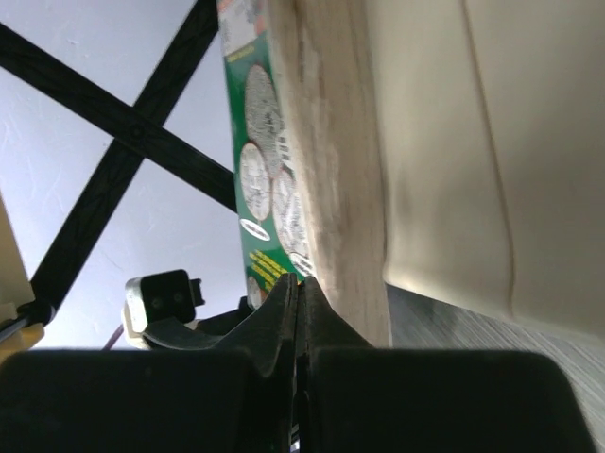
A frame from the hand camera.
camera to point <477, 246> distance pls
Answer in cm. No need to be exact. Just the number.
12
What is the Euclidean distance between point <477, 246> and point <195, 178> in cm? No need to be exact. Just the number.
24
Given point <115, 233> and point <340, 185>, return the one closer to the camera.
point <340, 185>
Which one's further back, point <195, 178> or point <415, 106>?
point <195, 178>
